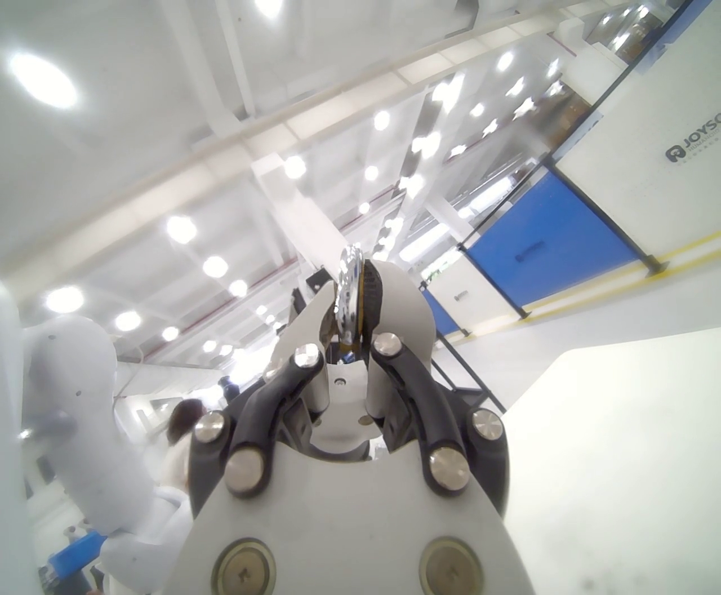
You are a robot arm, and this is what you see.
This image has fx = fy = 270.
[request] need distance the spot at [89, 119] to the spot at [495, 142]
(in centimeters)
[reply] Approximately 662cm.
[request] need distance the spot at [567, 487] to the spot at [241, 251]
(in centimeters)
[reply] Approximately 485cm.
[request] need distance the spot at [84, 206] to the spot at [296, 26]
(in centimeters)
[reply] Approximately 289cm.
